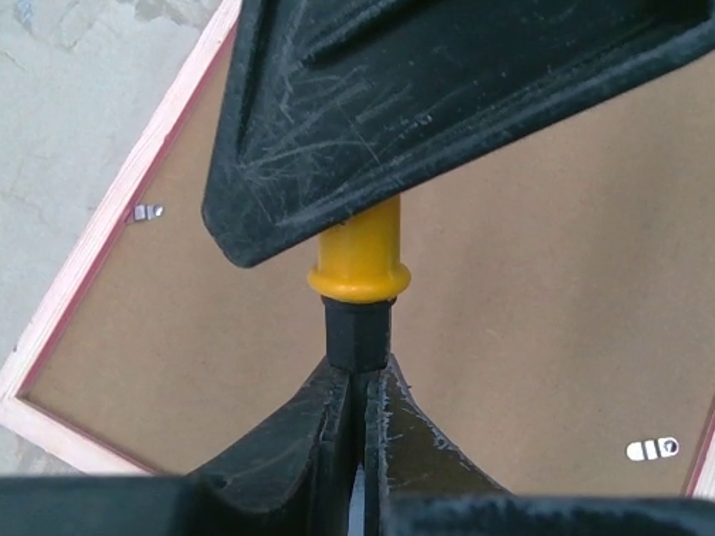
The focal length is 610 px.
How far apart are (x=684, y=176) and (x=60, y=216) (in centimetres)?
34.0

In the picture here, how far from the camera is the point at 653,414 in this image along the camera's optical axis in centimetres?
27.8

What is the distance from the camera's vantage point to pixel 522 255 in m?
0.306

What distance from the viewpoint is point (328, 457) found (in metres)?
0.087

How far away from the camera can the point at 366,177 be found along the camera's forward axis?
93 mm

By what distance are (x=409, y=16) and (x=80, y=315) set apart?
286mm

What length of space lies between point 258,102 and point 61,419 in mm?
267

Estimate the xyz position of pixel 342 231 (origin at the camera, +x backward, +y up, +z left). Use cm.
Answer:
(-11.2, 0.7, 0.3)

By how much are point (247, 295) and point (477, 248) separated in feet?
0.391

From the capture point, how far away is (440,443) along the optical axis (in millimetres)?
91

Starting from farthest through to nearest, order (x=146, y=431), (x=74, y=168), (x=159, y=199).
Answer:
(x=74, y=168) → (x=159, y=199) → (x=146, y=431)

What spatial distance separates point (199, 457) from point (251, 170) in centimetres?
23.0

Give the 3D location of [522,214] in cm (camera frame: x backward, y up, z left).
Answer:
(-31.1, 2.8, -8.6)

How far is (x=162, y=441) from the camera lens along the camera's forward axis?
29.9cm

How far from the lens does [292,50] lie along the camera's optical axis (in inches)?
3.59

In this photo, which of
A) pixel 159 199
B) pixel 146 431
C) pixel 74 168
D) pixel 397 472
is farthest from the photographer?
pixel 74 168

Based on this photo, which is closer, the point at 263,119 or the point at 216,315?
the point at 263,119

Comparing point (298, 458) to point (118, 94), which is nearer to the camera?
point (298, 458)

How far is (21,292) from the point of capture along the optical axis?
34.4 cm

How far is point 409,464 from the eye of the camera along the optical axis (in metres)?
0.081

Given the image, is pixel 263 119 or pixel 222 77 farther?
pixel 222 77

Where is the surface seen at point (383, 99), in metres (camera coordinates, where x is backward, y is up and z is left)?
(-0.090, 0.025, -0.004)

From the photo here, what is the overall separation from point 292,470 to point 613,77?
0.064 meters
